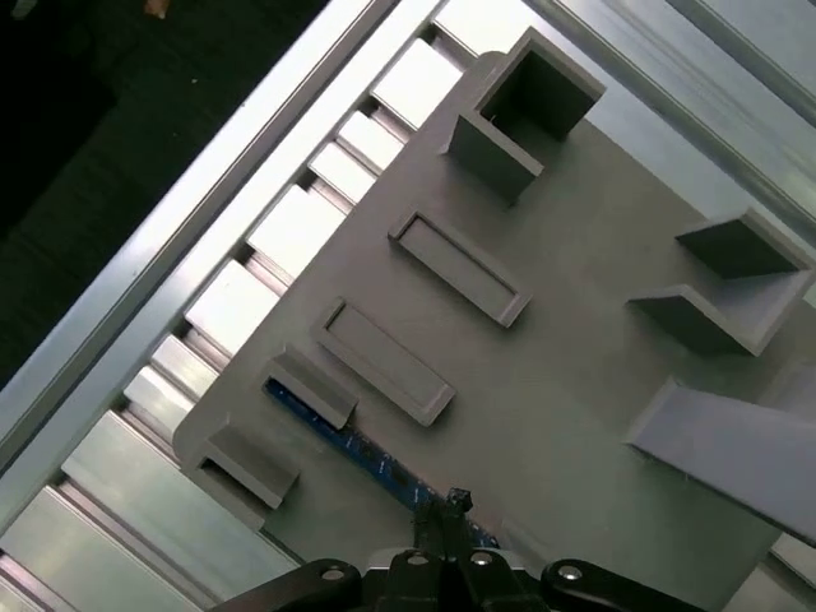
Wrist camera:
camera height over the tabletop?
206 millimetres

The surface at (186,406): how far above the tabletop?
0 millimetres

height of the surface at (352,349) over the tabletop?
16 millimetres

